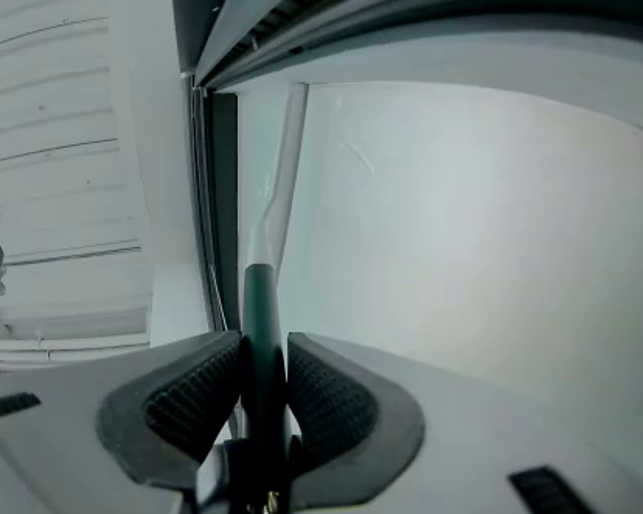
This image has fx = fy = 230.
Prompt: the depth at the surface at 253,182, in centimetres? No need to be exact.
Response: 42 cm or so.

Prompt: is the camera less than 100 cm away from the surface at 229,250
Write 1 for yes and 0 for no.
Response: 1

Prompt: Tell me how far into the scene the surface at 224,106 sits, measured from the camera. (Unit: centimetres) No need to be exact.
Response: The surface at 224,106 sits about 38 cm away.

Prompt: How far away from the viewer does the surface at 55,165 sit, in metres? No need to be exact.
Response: Close to 0.75 m.

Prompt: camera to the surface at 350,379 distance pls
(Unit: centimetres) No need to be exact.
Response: That's 7 cm.

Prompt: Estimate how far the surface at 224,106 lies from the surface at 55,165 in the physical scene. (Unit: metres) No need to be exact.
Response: roughly 1.41 m

